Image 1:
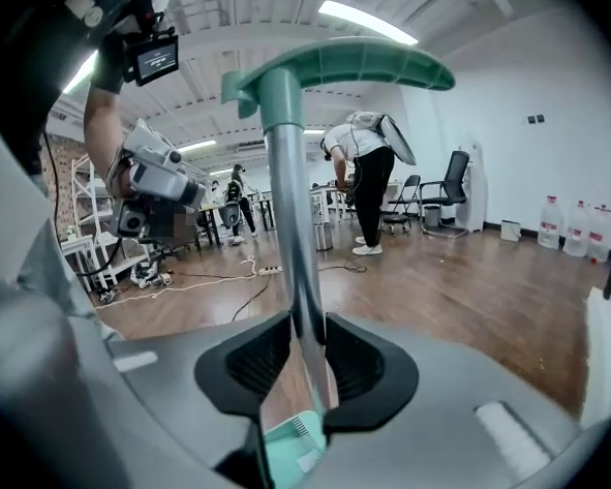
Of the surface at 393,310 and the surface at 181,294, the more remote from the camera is the surface at 181,294.
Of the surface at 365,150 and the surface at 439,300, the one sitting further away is the surface at 365,150.
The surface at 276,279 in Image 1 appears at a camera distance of 127.2 cm.
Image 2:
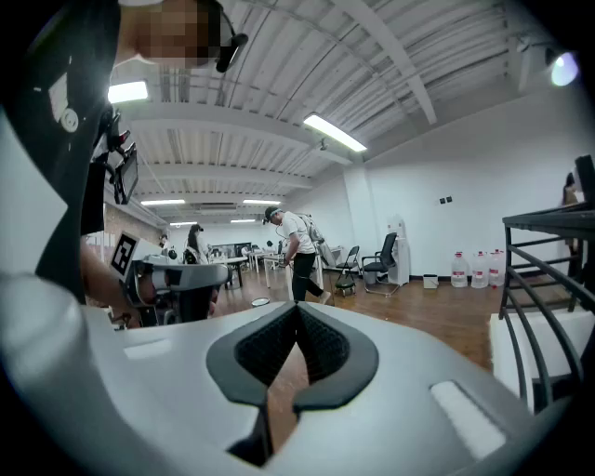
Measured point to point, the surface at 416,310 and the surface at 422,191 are 189.3 cm apart.
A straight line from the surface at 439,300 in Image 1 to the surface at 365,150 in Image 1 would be 114.1 cm long.
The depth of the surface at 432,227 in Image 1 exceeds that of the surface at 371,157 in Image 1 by 73.3 cm.
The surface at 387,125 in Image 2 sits 195.7 cm from the camera.
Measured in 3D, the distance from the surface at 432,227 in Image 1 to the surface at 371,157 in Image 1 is 151.9 cm.
